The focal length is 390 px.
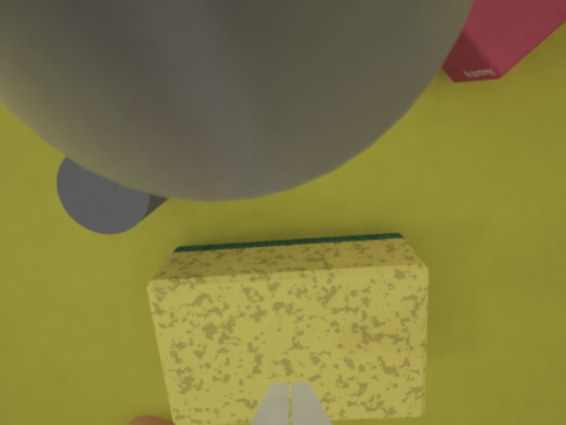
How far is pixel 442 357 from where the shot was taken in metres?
0.18

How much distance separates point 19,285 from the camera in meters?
0.18

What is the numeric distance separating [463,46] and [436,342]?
0.423 ft

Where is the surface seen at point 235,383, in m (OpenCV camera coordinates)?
(-0.018, 0.065, 0.149)

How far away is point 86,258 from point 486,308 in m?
0.18

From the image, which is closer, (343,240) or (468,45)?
(468,45)

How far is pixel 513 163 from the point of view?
0.518 ft

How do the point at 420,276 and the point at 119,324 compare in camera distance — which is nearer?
the point at 420,276

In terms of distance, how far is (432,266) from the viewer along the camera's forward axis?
17.2 cm

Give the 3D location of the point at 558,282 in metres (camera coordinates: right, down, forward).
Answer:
(0.121, 0.031, 0.172)

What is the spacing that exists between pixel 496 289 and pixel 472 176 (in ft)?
0.18

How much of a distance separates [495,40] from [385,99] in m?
0.09

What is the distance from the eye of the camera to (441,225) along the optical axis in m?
0.17

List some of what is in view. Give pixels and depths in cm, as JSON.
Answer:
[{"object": "cylinder", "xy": [102, 200], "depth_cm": 12.0}, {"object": "sponge", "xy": [293, 326], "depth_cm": 14.1}]

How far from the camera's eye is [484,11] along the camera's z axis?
0.11 m

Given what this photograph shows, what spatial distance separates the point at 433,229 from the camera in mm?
167

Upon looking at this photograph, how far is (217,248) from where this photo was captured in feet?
0.55

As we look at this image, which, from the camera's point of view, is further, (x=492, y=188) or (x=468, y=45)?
(x=492, y=188)
